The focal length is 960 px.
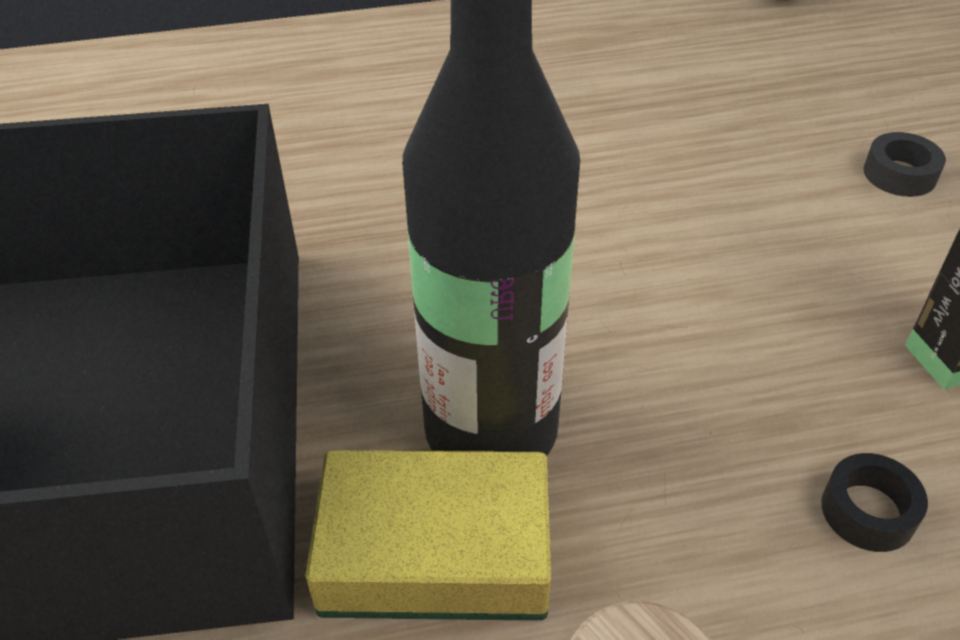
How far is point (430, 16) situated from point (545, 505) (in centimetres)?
53.9

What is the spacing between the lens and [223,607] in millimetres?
449

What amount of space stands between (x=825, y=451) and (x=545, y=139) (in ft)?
0.867

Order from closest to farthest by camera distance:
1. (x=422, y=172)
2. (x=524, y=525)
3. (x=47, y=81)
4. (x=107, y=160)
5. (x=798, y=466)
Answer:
(x=422, y=172) → (x=524, y=525) → (x=798, y=466) → (x=107, y=160) → (x=47, y=81)

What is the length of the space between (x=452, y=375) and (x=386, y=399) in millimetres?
104

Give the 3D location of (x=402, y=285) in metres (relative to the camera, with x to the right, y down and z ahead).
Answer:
(-0.050, -0.022, 0.623)

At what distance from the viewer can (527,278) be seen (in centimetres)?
41.5

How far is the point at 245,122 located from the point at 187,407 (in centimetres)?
16.7

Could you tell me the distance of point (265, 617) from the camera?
0.461 metres

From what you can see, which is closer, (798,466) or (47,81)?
(798,466)

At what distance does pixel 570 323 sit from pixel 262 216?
20.8 centimetres

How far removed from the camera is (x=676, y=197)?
2.238 ft

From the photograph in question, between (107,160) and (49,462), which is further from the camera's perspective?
(107,160)

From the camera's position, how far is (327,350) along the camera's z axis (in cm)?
58.5

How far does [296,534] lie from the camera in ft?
1.633

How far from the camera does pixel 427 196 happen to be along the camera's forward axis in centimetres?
39.2

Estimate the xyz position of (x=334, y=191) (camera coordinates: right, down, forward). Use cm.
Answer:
(-10.4, -9.2, 69.0)

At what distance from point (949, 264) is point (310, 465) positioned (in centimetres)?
36.7

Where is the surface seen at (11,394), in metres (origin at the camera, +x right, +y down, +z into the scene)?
(-0.272, 0.043, 0.560)

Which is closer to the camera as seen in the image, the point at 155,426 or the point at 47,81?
the point at 155,426

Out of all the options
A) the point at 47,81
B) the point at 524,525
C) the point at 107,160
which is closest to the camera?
the point at 524,525

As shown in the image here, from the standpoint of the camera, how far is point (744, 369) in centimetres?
57.2

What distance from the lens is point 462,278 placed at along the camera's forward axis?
1.356 feet
